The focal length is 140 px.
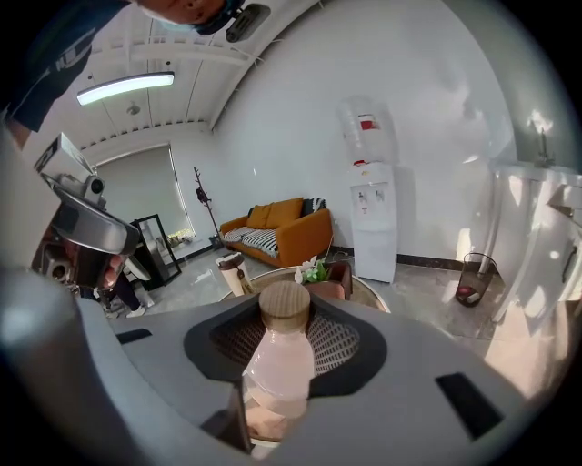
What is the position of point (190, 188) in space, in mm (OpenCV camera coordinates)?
(-2168, -889, 2544)

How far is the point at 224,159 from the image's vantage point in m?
2.703

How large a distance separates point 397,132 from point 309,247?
1164mm

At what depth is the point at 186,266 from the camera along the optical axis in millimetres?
2185

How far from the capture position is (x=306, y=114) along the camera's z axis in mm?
1151

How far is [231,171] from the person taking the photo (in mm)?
2616

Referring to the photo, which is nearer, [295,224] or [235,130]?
[295,224]

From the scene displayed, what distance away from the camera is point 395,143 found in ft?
2.476

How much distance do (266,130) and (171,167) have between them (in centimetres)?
242.2

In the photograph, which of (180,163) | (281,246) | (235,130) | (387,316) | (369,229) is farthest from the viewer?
(180,163)

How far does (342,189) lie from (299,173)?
545 mm

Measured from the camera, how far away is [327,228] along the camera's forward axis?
4.555ft

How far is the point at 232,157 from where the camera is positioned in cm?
242.0

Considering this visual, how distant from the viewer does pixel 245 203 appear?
103.52 inches

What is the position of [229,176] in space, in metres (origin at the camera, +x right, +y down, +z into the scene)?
(-1.307, -1.158, 2.718)

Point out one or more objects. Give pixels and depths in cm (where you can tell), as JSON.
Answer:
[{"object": "round wooden lid", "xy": [284, 305]}, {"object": "orange sofa", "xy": [284, 228], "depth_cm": 104.1}, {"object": "container", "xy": [275, 362]}, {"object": "water dispenser", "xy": [374, 218]}]

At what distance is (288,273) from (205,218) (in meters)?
2.870

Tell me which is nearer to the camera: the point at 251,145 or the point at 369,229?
the point at 369,229
